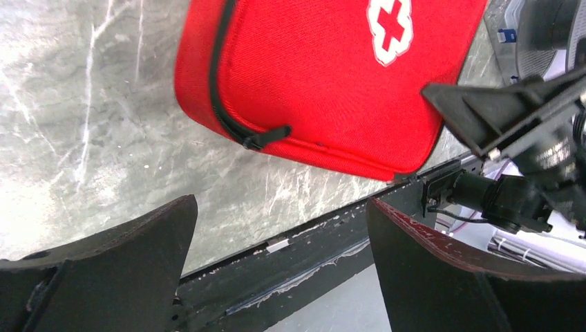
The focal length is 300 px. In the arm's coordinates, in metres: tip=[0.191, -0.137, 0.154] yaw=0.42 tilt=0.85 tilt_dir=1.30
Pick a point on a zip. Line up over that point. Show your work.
Zip: pixel (253, 140)
Where the gripper would land: (189, 150)
Offset right in the image ≈ 0.010 m
Offset up in the image ≈ 0.023 m
Image right, in the arm's axes = (cos(yaw), sin(yaw)) = (cos(0.42), sin(0.42)) = (0.913, 0.408)
Image up, in the arm's axes = (-sin(yaw), cos(yaw)) = (-0.408, 0.913)
Move = offset right × image right + offset up × image up = 0.010 × (0.913, 0.408) + 0.023 × (-0.408, 0.913) = (0.000, 0.025) m
Goal = tip + move = (0.191, -0.137) + (0.000, 0.025) = (0.191, -0.112) m
Distance to move = √(0.000² + 0.025²) = 0.025 m
Lined up already (within 0.02 m)? 0.025 ≥ 0.02, so no
